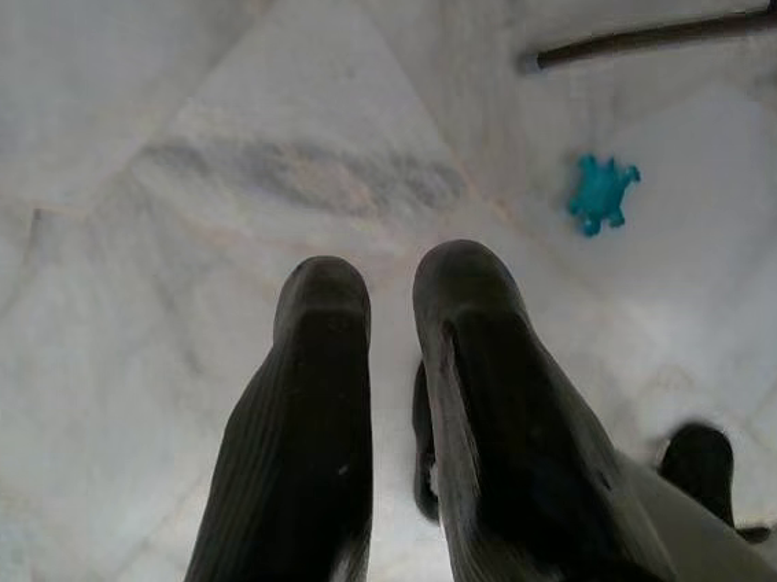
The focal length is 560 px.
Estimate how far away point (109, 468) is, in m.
0.654
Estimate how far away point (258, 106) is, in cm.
66.3
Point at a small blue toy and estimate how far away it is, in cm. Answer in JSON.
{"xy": [599, 199], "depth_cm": 62.2}
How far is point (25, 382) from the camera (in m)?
0.663
